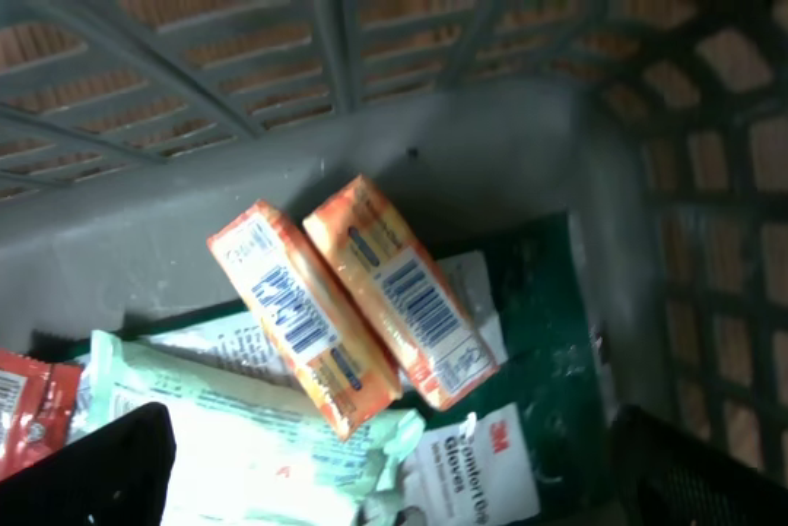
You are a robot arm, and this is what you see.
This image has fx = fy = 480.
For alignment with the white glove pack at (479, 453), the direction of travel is right.
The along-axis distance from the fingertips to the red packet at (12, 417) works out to 7.0 cm.
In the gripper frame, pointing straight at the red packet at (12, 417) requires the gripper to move down.
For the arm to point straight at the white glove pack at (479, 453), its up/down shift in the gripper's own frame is 9.6 cm down.
